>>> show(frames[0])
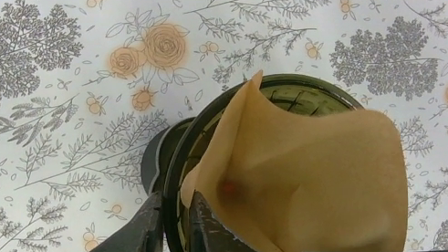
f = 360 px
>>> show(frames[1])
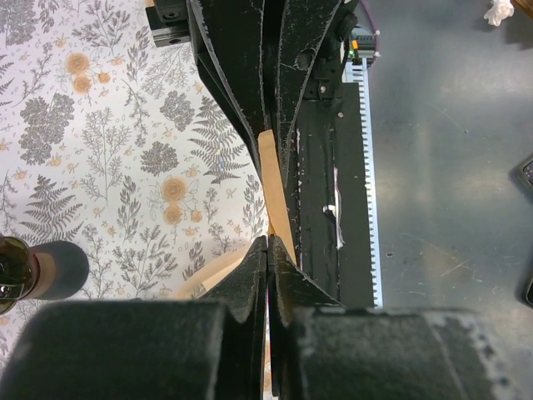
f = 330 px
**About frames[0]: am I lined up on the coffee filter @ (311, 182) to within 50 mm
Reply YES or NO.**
NO

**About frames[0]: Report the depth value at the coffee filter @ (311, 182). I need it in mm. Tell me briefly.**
From the lens, the coffee filter @ (311, 182) is about 164 mm away.

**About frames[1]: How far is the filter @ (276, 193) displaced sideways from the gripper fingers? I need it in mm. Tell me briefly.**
Relative to the jaws, the side-to-side position of the filter @ (276, 193) is 4 mm right.

